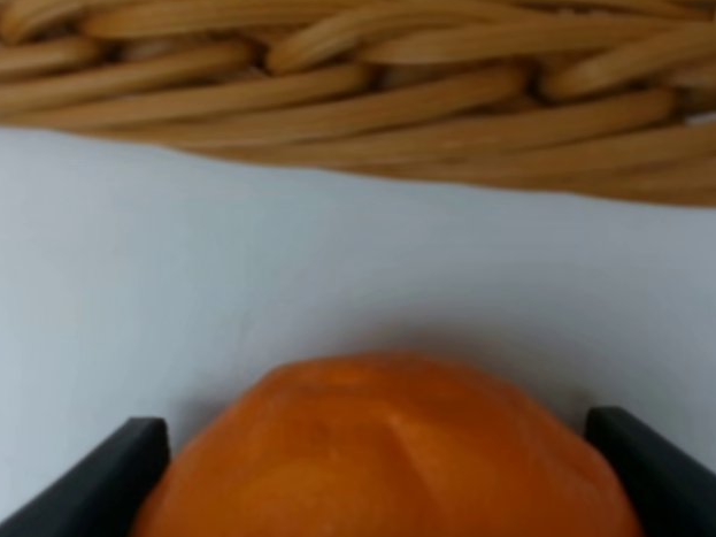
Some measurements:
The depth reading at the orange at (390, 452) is 3 inches.
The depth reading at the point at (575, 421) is 5 inches.
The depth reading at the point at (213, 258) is 5 inches.
